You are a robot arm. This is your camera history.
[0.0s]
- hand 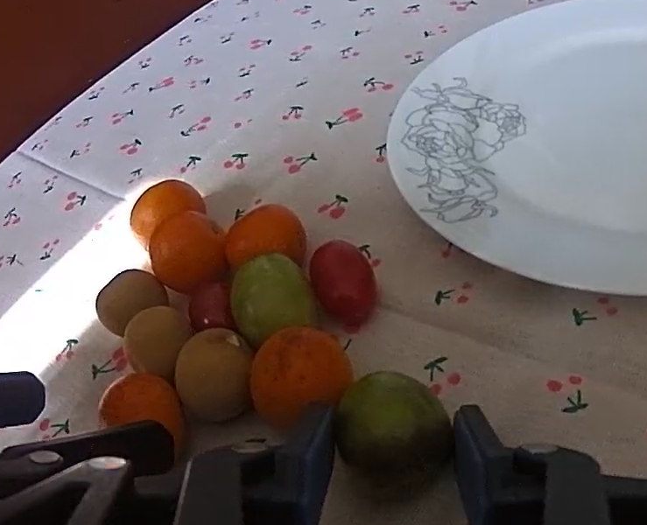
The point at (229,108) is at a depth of 34.8cm.
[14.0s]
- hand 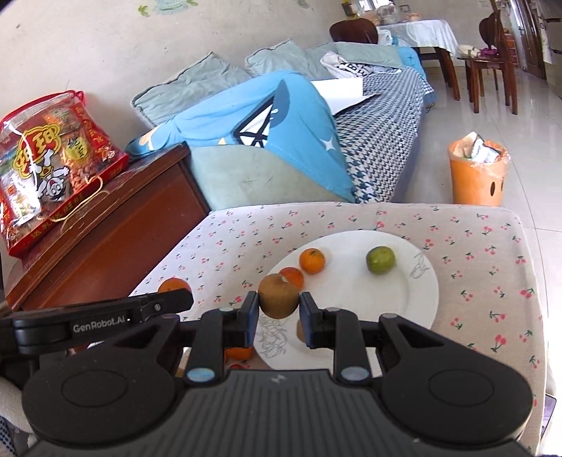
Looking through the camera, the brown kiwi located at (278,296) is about 13.7cm away.
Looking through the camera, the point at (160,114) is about 65.6cm away.
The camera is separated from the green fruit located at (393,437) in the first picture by 15.2cm.
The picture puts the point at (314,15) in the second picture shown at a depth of 151.7cm.
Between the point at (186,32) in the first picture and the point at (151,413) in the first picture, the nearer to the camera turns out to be the point at (151,413) in the first picture.
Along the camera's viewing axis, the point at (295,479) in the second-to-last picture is 9.9cm out.
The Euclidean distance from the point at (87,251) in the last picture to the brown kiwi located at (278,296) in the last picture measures 40.2cm.
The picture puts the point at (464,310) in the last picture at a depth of 19.6cm.
